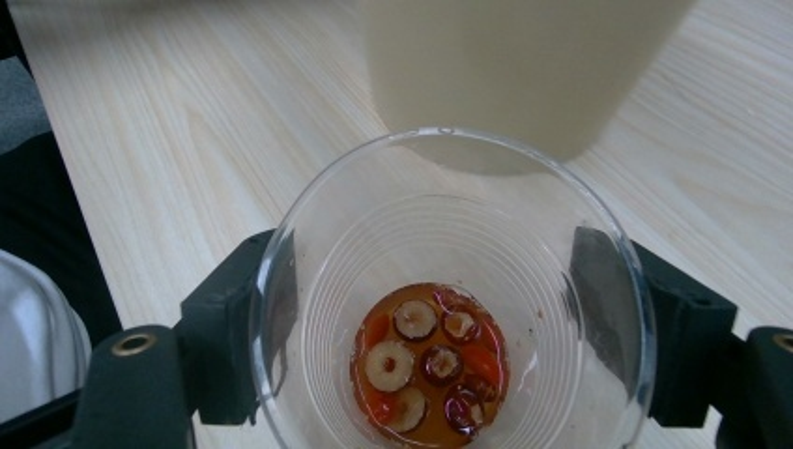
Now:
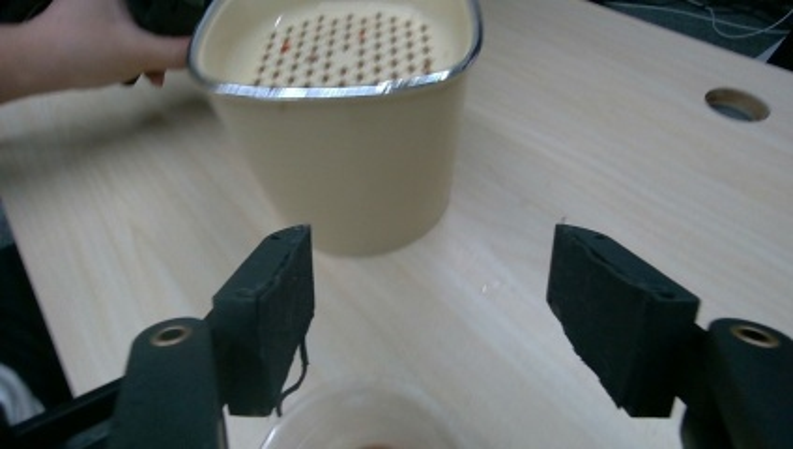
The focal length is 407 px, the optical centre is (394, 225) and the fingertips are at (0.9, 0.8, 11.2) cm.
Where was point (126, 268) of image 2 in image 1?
[181, 160]
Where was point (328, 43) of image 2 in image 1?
out of view
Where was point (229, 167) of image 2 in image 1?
[310, 48]
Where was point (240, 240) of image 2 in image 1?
[327, 137]
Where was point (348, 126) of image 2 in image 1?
out of view
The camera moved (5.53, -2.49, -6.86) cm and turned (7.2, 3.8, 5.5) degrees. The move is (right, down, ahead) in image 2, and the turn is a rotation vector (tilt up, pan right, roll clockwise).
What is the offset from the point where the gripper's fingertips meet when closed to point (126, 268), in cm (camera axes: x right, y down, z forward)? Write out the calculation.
Same point in image 1: (181, 160)
Lens distortion: small
With the camera's turn undone = (181, 160) rotated by (-7.2, -3.8, -5.5) degrees = (144, 233)
Shift in y = 233 - 268 = -35 px
Pixels from centre = 233 - 225 = 8 px
Depth = (focal length · move down - pixels from centre · move ahead) / shift = (407 · (-2.49) - 8 · (-6.86)) / (-35) = (-1013.43 - (-54.88)) / (-35) = -958.55 / (-35) = 27.4 cm
Right of the camera ≈ -18.3 cm
Down from the camera ≈ 2.9 cm
From the fingertips = (right, down, depth) - fingertips = (-18.3, 2.9, 27.4) - (0.9, 0.8, 11.2) = (-19.2, 2.1, 16.2) cm
If I closed now, would that point be between the fingertips? no
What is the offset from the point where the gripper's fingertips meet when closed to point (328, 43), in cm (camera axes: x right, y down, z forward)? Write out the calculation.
Same point in image 1: out of view, so can't triangulate
Estimated depth ≈ 24.3 cm
Right of the camera = (x - centre x) · depth / focal length = (328 - 394) · 24.3 / 407 = -3.9 cm
Down from the camera = (y - centre y) · depth / focal length = (43 - 225) · 24.3 / 407 = -10.9 cm
From the fingertips = (right, down, depth) - fingertips = (-3.9, -10.9, 24.3) - (0.9, 0.8, 11.2) = (-4.8, -11.7, 13.1) cm
If I closed now, would that point be between the fingertips? no
